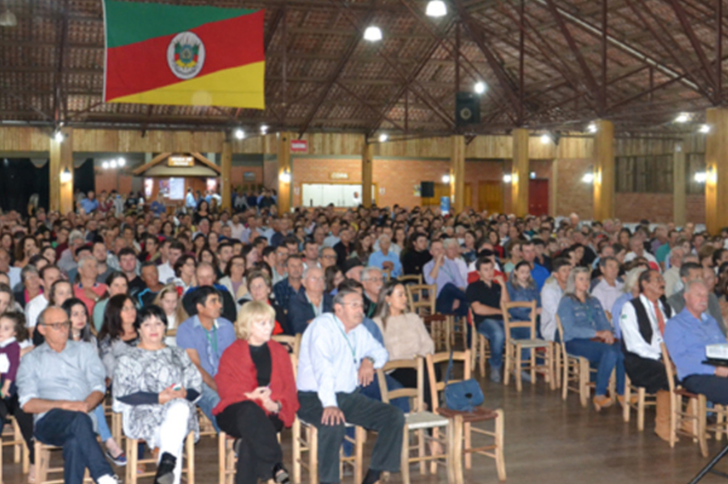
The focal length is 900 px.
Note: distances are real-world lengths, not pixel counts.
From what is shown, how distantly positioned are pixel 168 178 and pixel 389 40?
39.5 feet

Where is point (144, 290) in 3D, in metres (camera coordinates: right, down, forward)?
(-2.01, 0.44, 8.22)

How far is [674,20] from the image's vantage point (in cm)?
2028

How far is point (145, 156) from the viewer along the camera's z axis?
33934 millimetres

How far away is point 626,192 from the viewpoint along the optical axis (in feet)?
108

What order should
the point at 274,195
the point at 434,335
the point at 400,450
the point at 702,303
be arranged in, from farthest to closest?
the point at 274,195
the point at 434,335
the point at 702,303
the point at 400,450

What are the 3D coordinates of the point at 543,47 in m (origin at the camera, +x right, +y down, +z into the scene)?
(4.14, -4.52, 20.70)

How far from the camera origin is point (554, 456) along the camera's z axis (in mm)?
6372

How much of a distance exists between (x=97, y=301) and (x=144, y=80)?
42.6 feet

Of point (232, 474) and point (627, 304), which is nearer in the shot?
point (232, 474)

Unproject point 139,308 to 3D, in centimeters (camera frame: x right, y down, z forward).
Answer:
(-163, 48, 652)

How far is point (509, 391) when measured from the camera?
8.42m

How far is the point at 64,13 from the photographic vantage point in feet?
71.2

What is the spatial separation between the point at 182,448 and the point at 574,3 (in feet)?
60.1

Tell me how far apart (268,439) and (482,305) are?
392 cm

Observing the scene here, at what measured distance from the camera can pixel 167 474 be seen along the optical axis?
5.06 meters

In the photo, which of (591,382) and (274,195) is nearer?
(591,382)

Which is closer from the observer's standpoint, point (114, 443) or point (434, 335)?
point (114, 443)

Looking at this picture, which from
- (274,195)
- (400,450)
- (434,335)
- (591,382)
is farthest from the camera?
(274,195)

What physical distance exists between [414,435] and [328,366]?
1667 millimetres

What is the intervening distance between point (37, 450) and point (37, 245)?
5.68 metres

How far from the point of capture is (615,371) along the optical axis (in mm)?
7785

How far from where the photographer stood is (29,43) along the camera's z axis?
2235cm
